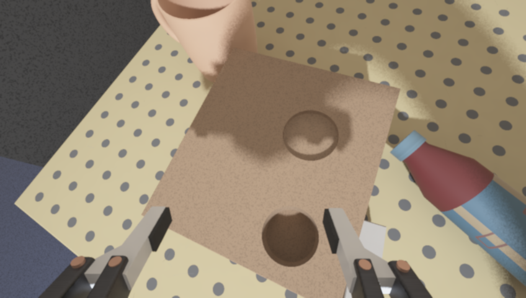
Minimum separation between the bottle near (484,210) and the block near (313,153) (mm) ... 16
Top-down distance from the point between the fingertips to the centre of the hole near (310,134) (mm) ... 81
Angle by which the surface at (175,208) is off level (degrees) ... 0
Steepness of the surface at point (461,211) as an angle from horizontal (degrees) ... 61
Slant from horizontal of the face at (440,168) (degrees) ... 31
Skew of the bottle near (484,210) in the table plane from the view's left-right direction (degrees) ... 50
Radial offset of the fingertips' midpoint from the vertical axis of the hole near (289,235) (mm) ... 25
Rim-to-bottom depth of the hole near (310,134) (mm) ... 6
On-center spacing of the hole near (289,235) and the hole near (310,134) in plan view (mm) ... 83
